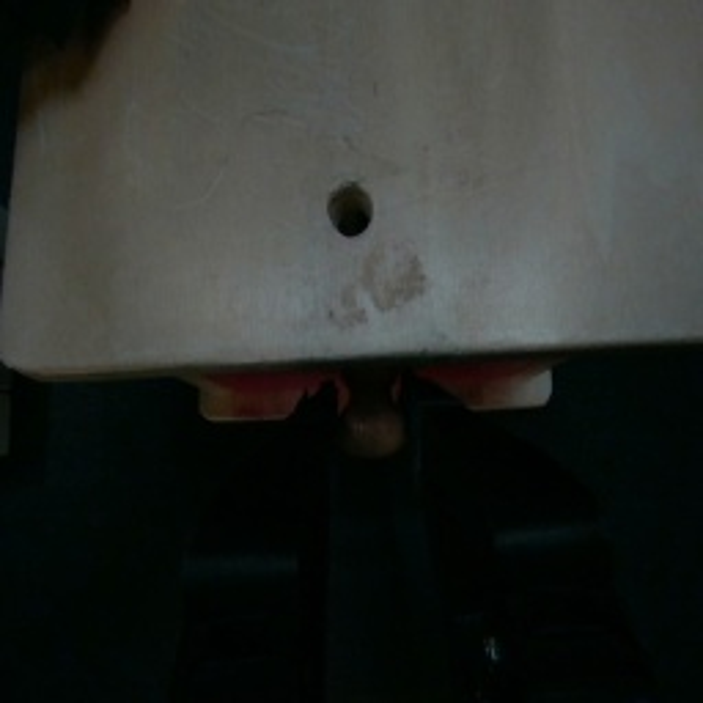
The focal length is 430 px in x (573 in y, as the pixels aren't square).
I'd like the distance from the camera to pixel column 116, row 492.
6.7 inches

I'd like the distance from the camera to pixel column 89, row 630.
6.4 inches

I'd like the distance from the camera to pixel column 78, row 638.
6.4 inches

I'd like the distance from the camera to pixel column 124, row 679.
6.3 inches

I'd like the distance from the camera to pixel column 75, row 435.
6.9 inches

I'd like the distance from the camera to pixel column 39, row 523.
6.7 inches

